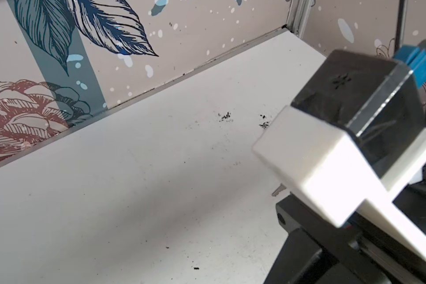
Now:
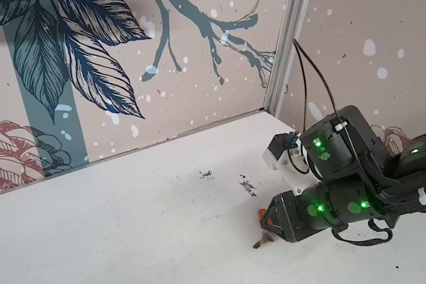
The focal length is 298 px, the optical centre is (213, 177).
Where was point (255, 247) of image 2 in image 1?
[273, 195]
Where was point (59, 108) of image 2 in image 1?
[71, 58]
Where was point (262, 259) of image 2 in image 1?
hidden
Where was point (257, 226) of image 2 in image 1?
[274, 175]
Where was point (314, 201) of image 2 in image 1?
hidden
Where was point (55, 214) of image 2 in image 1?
[85, 170]
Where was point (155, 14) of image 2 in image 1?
out of view
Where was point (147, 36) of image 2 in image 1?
out of view
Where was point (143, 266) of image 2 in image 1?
[170, 218]
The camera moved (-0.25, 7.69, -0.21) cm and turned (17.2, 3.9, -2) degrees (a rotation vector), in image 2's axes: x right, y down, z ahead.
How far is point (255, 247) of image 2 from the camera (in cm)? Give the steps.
Same point in image 1: (273, 195)
Lens distortion: small, but non-square pixels can throw off triangulation
Estimated depth ~ 50.1 cm
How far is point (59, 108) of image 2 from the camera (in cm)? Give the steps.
Same point in image 1: (71, 58)
Lens distortion: small, but non-square pixels can throw off triangulation
Estimated depth ~ 56.0 cm
